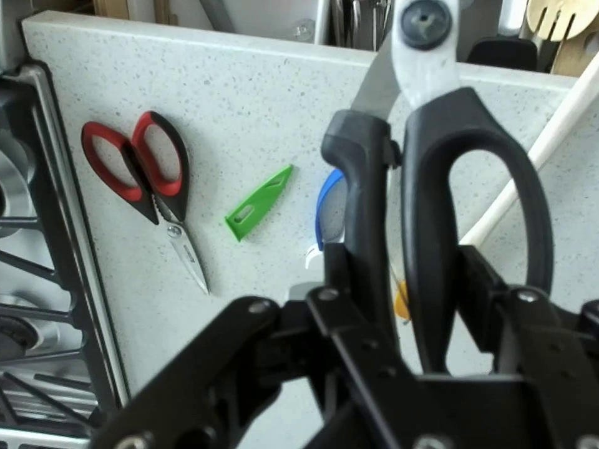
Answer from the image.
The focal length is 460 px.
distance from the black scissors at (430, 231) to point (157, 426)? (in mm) 103
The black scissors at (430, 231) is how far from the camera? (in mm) 150
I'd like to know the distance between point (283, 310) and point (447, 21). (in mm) 109
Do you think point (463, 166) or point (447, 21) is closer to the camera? point (447, 21)
